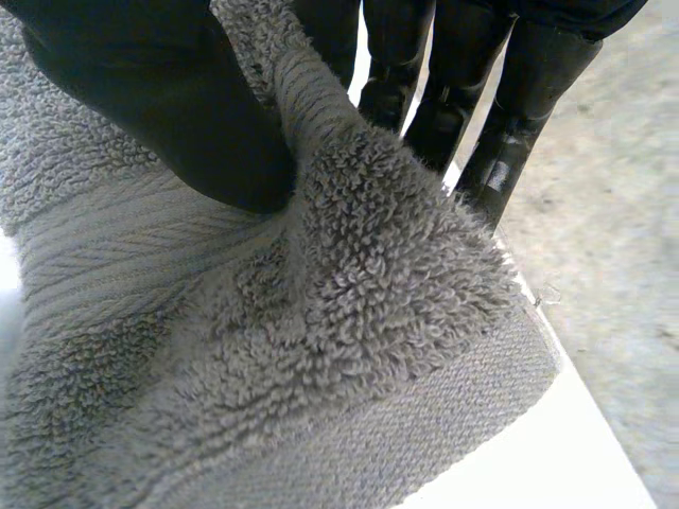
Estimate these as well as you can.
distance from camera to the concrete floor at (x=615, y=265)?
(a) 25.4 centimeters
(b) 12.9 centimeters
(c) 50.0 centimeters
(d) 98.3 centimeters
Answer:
c
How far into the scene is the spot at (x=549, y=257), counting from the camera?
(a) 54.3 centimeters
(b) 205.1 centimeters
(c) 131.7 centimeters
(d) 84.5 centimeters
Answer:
a
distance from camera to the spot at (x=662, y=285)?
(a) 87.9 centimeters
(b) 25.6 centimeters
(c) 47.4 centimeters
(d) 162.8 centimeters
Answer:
c
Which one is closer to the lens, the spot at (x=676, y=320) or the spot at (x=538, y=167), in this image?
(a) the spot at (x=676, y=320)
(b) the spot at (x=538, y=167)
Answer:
a
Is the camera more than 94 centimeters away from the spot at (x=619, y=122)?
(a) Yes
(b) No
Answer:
b
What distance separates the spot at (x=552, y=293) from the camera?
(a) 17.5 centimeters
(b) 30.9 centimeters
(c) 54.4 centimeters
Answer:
c
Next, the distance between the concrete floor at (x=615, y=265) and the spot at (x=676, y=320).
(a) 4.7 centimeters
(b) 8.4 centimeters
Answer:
b
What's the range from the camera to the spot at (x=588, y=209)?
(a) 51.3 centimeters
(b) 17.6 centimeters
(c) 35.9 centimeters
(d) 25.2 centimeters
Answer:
a
